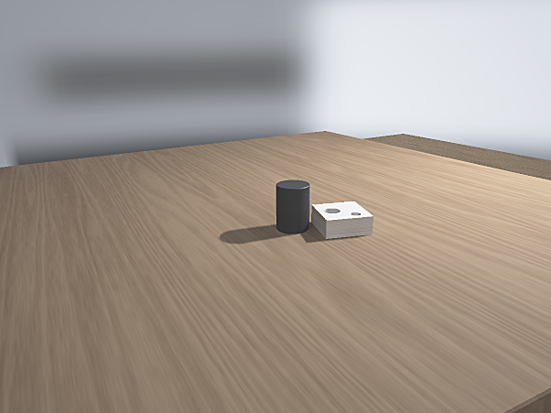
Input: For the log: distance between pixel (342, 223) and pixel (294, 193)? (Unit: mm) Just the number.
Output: 82
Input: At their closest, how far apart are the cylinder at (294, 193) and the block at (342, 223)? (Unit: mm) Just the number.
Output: 10
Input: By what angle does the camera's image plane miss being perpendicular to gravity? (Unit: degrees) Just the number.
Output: 72
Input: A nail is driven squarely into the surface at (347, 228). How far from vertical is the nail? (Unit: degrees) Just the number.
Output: 90
